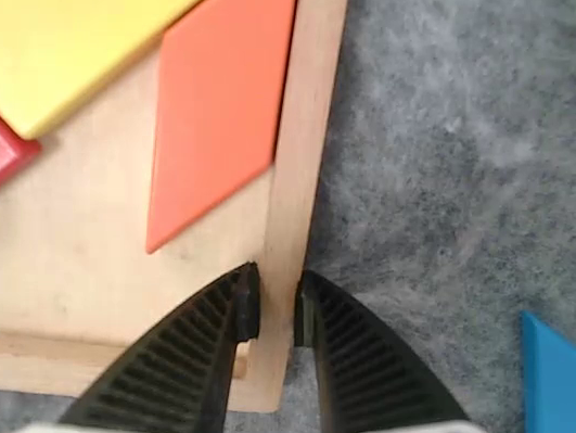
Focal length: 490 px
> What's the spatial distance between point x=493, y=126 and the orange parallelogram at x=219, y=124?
0.064 m
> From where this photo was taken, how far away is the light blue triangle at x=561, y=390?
0.129 m
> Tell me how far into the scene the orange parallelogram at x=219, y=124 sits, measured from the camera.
0.107 m
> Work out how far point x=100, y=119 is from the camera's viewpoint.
0.114 m
